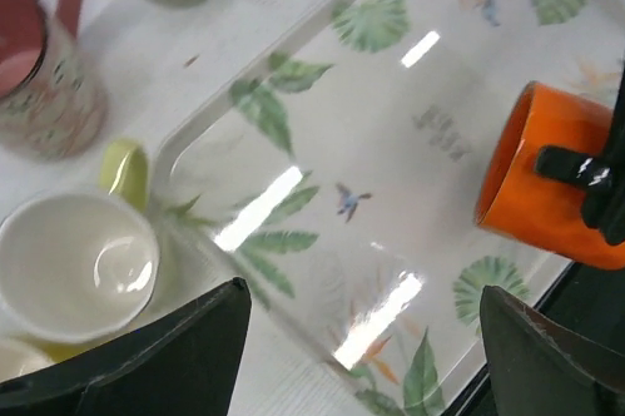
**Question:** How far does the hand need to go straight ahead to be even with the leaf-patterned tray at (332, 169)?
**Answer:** Something like 223 millimetres.

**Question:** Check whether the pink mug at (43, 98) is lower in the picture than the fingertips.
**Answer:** No.

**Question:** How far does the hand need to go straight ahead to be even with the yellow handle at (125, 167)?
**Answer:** Something like 133 millimetres.

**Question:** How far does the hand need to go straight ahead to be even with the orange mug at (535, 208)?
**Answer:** Something like 84 millimetres.

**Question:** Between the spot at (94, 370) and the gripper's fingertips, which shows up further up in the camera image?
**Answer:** In the camera image, the gripper's fingertips appear further up.

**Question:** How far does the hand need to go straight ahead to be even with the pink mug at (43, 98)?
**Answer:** Something like 154 millimetres.

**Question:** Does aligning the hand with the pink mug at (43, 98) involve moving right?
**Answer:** No.

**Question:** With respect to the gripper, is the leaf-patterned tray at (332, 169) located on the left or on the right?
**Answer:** From what I can see, left.

